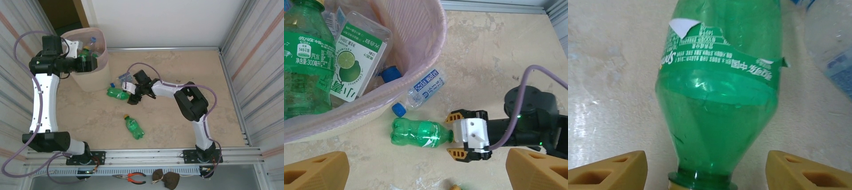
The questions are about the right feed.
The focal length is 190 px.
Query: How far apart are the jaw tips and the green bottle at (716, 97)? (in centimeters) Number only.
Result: 3.8
